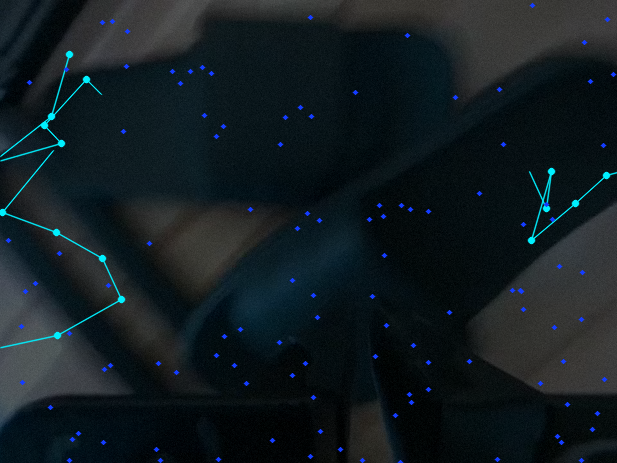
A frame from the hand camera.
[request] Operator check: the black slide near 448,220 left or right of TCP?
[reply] right
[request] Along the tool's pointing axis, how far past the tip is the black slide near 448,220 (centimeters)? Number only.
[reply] 8
